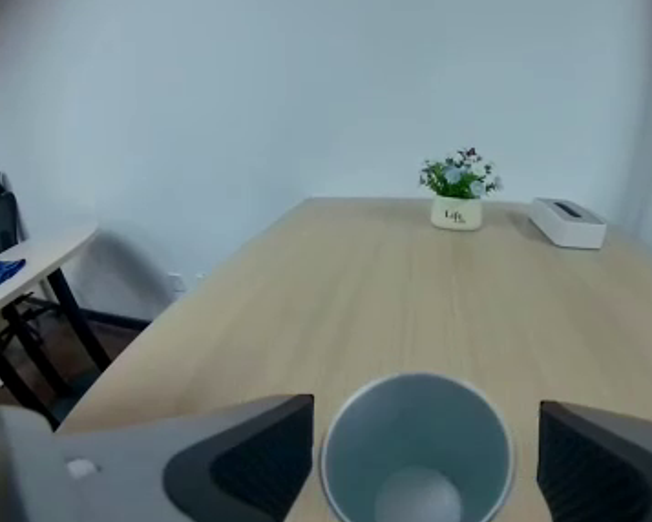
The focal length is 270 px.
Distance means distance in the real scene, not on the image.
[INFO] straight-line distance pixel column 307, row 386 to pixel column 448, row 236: 0.44m.
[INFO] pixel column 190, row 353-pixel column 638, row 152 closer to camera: Pixel column 190, row 353.
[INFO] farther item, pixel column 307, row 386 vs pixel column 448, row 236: Pixel column 448, row 236.
